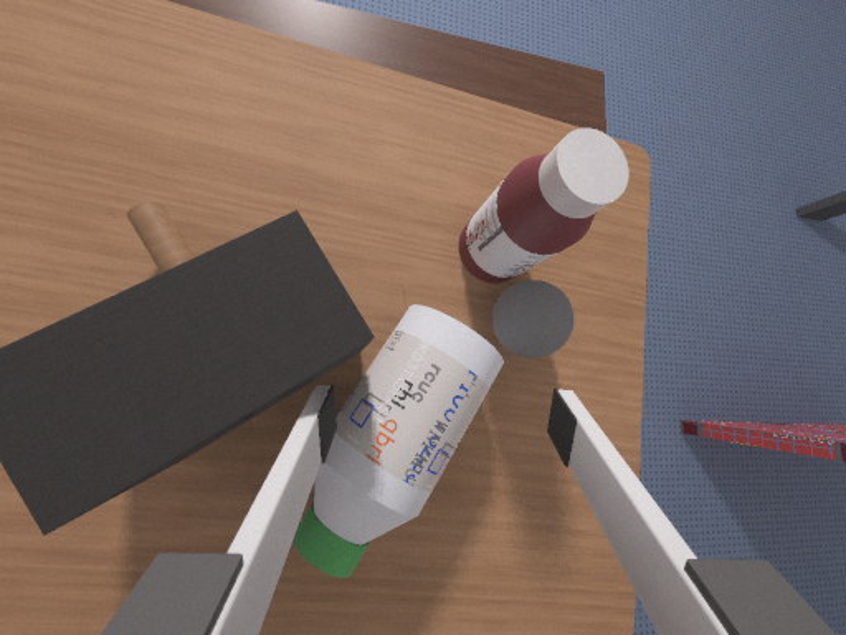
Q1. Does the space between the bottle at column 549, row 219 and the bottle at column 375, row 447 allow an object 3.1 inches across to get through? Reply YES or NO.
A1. NO

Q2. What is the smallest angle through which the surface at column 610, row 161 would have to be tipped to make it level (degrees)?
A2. about 0 degrees

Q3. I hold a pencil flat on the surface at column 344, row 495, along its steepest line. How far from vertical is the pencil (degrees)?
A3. about 51 degrees

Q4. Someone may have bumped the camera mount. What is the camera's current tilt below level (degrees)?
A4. about 75 degrees

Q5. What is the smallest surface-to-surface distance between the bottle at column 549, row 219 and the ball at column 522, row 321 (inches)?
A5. about 0.2 inches

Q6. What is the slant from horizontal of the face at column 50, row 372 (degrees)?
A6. about 0 degrees

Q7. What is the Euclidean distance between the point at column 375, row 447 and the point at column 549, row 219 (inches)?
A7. about 4.5 inches

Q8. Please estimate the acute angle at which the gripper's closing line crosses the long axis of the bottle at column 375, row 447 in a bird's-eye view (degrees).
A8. about 58 degrees

